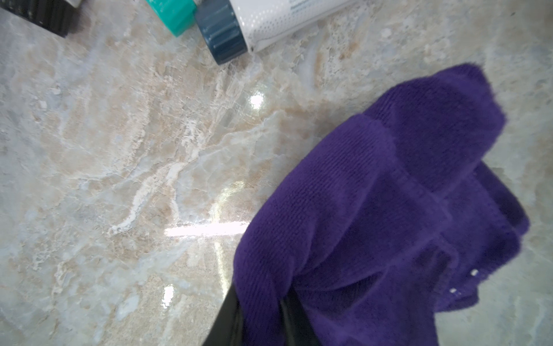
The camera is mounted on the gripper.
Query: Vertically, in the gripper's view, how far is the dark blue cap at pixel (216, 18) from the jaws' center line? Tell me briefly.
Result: That's 109 millimeters up, gripper frame.
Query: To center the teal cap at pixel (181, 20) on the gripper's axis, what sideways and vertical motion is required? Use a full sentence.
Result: It's 48 millimeters left and 110 millimeters up in the gripper's frame.
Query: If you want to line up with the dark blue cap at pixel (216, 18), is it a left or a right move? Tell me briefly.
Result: Left, that's it.
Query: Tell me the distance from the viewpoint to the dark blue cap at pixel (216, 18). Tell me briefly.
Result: Roughly 96 millimeters from the viewpoint.
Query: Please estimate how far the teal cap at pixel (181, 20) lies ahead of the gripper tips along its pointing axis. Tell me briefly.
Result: The teal cap at pixel (181, 20) is 66 millimeters ahead.
